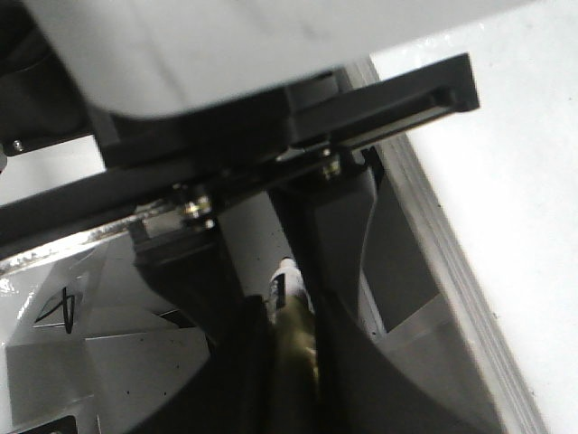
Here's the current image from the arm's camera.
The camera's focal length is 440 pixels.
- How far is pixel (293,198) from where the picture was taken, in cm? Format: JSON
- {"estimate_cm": 13.5}
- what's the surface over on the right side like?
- it's a plain, whitish flat surface with a pale edge strip.
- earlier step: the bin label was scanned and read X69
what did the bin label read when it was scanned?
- the bin label read X69.
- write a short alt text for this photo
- a close-up of a black robot gripper reaching down toward a small object with a white tip.
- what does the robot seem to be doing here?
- grasping or placing a small object
